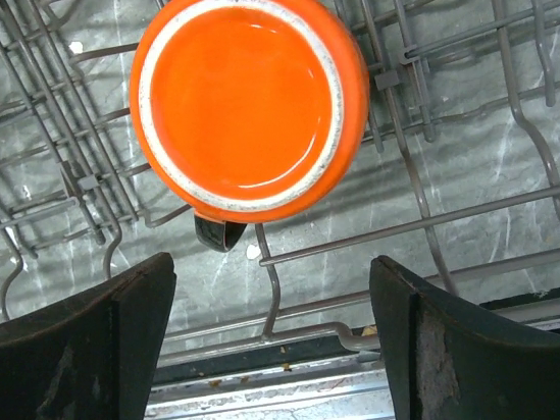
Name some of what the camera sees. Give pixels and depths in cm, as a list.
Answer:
- orange-red cup (250, 96): 13.5 cm

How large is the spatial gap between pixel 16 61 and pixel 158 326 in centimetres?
20.4

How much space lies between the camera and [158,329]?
0.431ft

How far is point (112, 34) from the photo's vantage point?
0.227 meters

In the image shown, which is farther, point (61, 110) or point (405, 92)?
point (61, 110)

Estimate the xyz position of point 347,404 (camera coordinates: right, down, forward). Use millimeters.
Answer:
(50, 143, 292)

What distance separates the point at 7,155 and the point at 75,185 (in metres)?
0.052

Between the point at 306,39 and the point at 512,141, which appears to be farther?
the point at 512,141

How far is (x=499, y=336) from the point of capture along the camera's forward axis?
7.1 centimetres

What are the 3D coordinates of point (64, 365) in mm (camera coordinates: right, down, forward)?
(-42, 30, 77)

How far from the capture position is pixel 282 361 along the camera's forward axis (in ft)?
0.976

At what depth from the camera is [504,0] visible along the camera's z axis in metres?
0.192

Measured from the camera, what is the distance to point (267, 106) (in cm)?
13.5

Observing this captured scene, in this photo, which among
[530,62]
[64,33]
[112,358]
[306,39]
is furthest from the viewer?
[64,33]

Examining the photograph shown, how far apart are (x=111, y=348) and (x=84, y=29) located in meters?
0.201

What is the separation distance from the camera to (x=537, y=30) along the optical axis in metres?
0.194

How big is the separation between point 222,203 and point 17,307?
0.260 m

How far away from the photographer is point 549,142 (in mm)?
211
